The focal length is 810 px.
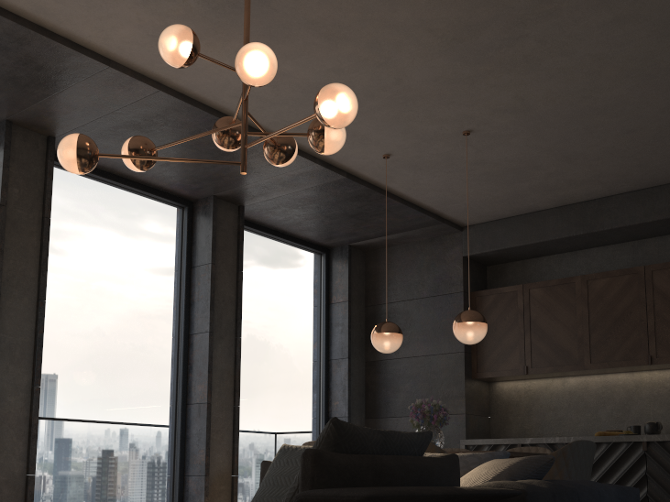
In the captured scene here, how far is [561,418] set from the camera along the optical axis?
7506 millimetres

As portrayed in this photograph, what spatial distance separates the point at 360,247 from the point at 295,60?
12.7ft

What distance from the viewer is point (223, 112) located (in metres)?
5.67

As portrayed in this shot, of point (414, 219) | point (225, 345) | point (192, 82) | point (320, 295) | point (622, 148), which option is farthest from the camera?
point (320, 295)

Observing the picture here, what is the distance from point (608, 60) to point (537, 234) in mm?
2775

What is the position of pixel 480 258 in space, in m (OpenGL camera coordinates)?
(1.45, -0.08, -8.11)

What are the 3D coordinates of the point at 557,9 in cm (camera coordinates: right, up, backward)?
(118, 126, -448)

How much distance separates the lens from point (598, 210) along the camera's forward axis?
23.8ft

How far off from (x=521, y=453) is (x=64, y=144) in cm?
327

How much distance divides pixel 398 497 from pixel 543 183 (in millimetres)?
5308

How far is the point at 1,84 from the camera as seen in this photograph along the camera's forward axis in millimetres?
5207

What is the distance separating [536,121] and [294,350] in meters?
3.45

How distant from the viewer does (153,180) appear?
680cm

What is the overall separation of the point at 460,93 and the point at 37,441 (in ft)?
11.9

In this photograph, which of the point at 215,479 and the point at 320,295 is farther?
the point at 320,295

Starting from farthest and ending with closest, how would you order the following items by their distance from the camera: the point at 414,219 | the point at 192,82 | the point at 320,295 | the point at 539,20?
the point at 320,295, the point at 414,219, the point at 192,82, the point at 539,20

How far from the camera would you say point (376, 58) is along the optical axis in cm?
497

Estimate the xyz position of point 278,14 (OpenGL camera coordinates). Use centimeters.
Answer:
(-30, 126, -453)

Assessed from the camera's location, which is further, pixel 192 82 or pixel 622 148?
pixel 622 148

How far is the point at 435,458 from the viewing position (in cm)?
263

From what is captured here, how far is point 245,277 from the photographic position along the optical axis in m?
7.68

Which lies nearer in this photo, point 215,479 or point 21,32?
point 21,32

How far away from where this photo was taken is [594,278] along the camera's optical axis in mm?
7268
